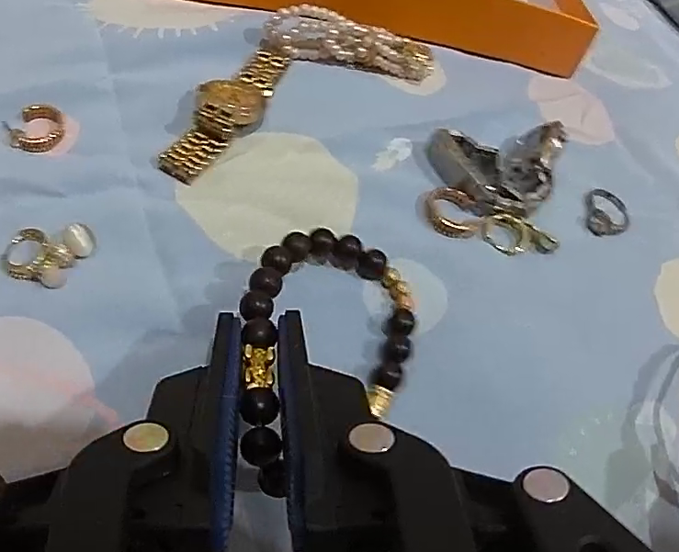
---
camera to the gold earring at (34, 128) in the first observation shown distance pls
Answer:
approximately 153mm
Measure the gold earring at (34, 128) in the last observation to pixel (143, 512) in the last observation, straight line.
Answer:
approximately 136mm
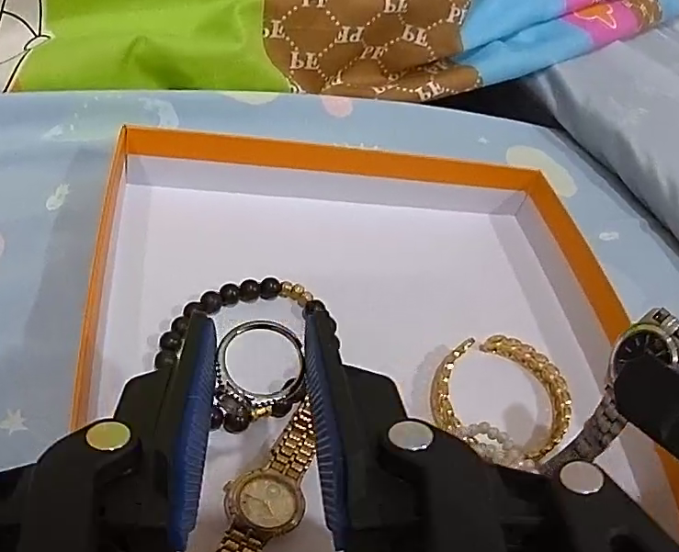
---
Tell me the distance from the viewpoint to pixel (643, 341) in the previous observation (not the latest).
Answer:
approximately 173mm
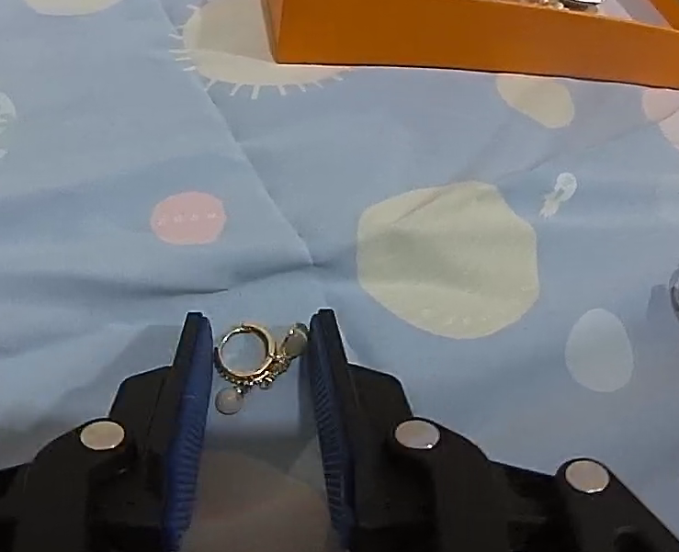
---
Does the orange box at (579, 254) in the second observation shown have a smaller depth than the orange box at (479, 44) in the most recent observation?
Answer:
no
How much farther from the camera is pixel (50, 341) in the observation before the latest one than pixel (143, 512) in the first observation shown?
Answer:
107mm
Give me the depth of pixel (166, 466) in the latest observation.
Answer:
approximately 78mm
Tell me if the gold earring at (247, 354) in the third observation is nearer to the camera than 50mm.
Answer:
no
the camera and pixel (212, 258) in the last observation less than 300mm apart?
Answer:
yes
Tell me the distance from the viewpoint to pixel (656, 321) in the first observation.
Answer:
approximately 179mm
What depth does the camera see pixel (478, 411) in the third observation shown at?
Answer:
approximately 131mm
